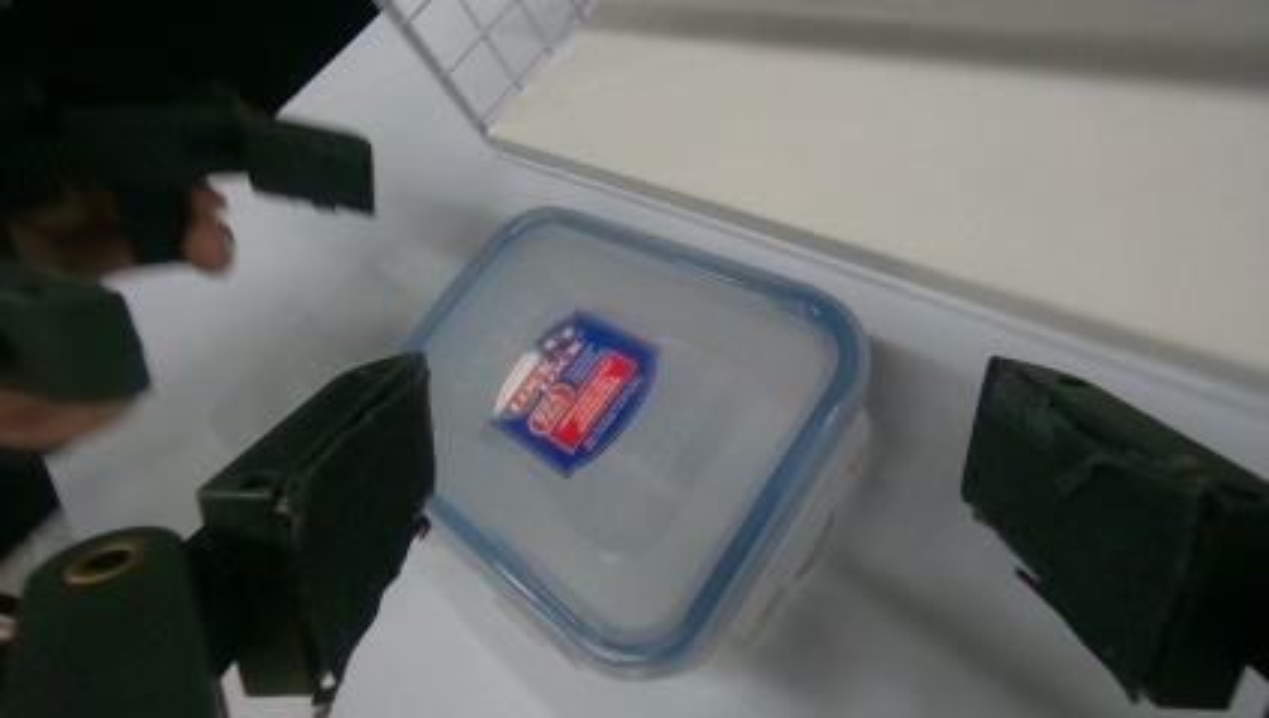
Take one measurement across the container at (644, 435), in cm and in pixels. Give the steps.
Physical span ≈ 9.9 cm
Opposite edges: (551, 643), (684, 245)
Span in the image = √((684 − 551)² + (643 − 245)²) = 420 px
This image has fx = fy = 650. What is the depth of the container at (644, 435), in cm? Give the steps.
Distance = focal length × physical span / span in the image = 650 × 9.9 / 420 = 15.3 cm
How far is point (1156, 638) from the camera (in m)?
0.064
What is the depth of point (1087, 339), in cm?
16.1
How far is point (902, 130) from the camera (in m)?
0.206
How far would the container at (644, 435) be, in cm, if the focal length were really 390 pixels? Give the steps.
Distance = focal length × physical span / span in the image = 390 × 9.9 / 420 = 9.2 cm
